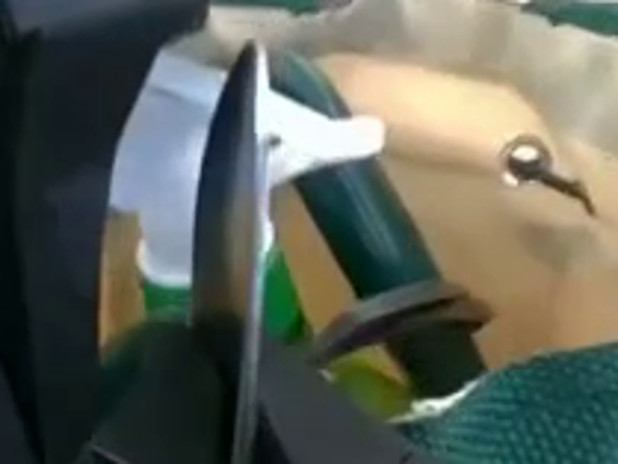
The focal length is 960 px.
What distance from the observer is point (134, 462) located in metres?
0.071

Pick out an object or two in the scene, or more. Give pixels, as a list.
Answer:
- white trigger [294, 143]

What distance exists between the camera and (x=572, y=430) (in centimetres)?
13.2

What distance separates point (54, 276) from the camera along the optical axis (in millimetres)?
124

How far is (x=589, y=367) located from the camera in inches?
5.26

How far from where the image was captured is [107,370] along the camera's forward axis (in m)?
0.131

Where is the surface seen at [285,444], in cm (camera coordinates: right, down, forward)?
(-0.2, 1.7, 7.9)

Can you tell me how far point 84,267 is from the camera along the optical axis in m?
0.128

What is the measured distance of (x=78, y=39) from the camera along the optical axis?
0.121 metres

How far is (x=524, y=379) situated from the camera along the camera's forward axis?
130mm
